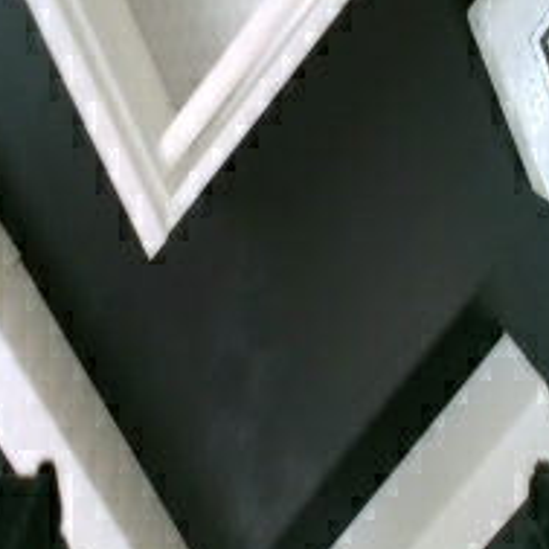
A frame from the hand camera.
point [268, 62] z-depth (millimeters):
132
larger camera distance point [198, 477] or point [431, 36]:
point [198, 477]
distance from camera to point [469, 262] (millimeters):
203
